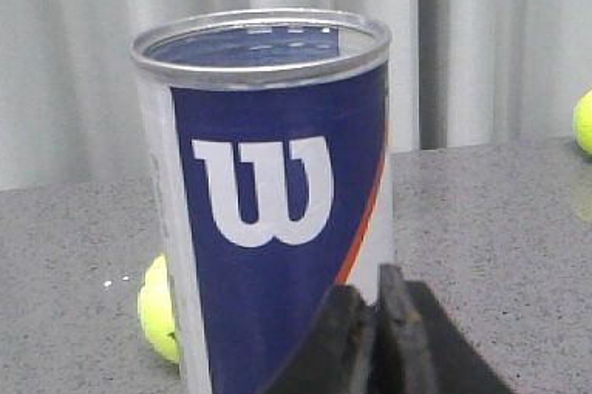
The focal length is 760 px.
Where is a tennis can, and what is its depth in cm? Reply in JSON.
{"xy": [265, 101], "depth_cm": 18.8}
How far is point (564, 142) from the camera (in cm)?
69.5
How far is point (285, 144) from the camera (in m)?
0.193
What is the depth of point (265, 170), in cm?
19.5
